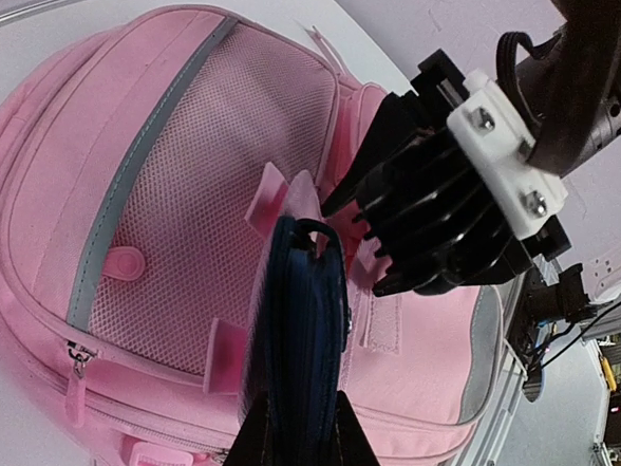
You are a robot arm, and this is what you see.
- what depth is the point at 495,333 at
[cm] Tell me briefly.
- I'd say 24.1 centimetres.
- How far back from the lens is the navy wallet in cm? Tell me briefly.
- 7.5 centimetres or so.
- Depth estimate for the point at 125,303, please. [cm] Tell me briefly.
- It's roughly 12.7 centimetres from the lens.
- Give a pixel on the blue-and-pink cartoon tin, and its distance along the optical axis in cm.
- This photo doesn't show any blue-and-pink cartoon tin.
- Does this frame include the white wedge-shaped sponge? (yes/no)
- no
